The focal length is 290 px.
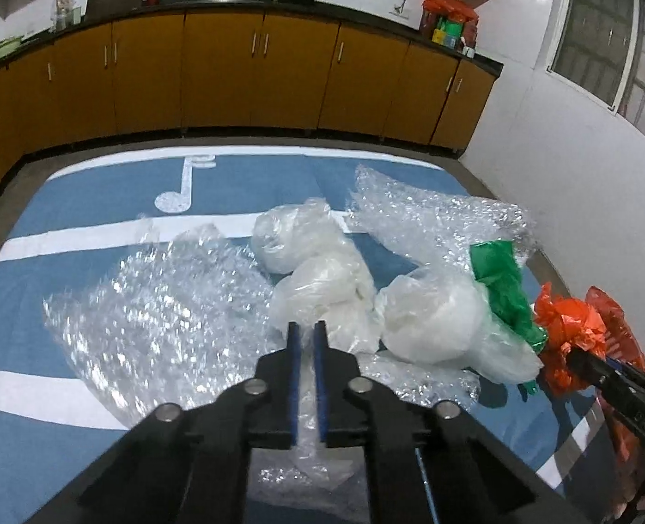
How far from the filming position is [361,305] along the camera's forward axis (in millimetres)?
137

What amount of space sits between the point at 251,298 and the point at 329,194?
14.5 centimetres

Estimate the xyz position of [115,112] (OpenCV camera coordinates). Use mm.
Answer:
(-1078, -795, 1040)

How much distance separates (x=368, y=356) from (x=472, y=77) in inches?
79.29

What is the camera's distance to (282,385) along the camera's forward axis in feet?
0.264

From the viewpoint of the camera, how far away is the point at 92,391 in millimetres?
103

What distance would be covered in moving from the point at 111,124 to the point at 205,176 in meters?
1.468

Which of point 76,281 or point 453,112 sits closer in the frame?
point 76,281

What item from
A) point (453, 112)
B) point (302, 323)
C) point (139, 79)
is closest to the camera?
point (302, 323)

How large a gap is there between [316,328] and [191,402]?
0.076 metres

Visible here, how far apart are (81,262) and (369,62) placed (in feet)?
5.243

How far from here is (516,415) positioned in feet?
0.472

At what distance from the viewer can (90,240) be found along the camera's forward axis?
6.62 inches

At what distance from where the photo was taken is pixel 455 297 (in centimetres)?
13.3

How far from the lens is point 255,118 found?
53.62 inches

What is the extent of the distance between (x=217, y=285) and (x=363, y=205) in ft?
0.398

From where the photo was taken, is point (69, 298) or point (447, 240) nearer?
point (69, 298)

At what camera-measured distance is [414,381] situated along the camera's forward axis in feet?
0.436

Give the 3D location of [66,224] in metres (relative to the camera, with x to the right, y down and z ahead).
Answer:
(-0.223, -0.033, 0.171)

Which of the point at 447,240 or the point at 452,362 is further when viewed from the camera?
the point at 447,240

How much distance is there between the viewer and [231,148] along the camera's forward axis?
0.973 ft

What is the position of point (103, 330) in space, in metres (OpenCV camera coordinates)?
(-0.128, 0.041, 0.127)

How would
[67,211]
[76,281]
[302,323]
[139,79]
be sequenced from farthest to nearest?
[139,79] → [67,211] → [76,281] → [302,323]
